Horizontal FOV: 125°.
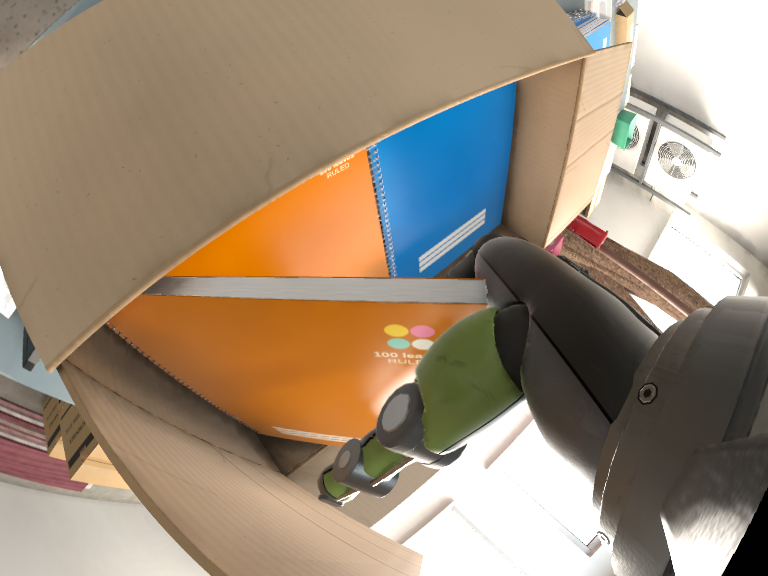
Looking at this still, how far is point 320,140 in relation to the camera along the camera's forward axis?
145 millimetres

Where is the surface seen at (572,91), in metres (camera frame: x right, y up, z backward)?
(0.195, 0.203, -0.287)

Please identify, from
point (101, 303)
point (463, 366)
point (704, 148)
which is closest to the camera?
point (463, 366)

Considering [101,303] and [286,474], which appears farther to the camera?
[286,474]

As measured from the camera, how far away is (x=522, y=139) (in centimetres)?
38.3

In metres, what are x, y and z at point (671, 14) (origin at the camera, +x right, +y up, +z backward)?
(2.441, 2.322, -1.589)

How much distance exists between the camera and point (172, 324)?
150 mm

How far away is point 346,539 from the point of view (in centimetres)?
18.4

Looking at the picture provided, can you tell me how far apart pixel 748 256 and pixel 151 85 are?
15.556 ft

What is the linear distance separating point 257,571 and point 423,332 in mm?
97

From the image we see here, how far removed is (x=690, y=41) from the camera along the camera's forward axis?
5.354ft

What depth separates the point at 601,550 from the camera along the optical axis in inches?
71.16

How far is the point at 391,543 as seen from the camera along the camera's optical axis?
255 mm

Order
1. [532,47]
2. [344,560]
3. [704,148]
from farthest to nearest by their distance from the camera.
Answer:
[704,148]
[532,47]
[344,560]

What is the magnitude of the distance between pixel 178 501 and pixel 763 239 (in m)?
4.62

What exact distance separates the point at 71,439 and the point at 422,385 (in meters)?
1.31

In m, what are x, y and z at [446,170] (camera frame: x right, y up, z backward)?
(0.065, 0.122, -0.346)

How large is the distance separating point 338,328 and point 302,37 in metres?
0.15

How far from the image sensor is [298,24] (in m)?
0.14

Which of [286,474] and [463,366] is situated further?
[286,474]

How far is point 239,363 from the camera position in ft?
0.58

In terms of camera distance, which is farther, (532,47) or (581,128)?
(581,128)

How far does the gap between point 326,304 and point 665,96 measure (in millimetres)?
3964
